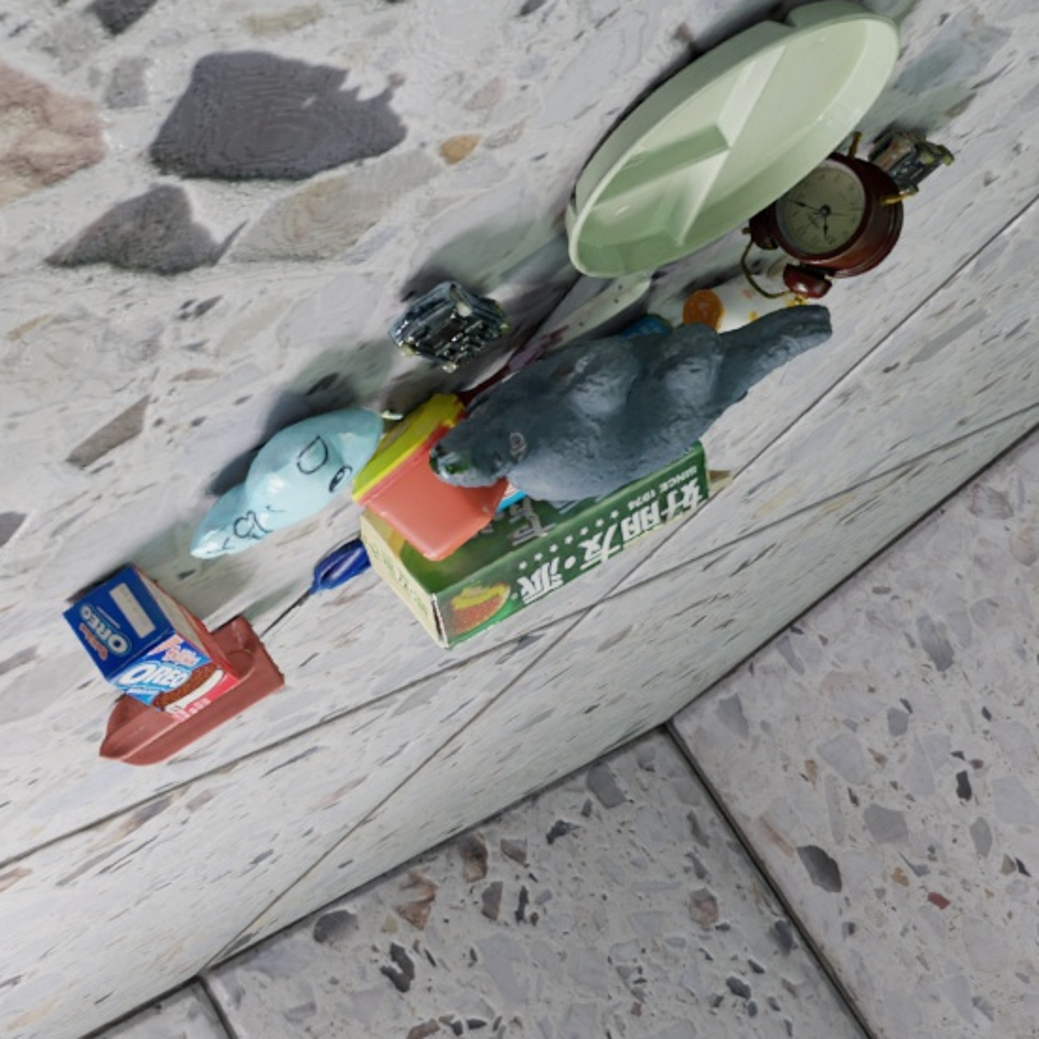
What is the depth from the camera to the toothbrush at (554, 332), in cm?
111.8
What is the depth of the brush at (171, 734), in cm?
131.1
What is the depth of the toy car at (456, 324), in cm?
99.3
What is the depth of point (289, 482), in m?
1.02
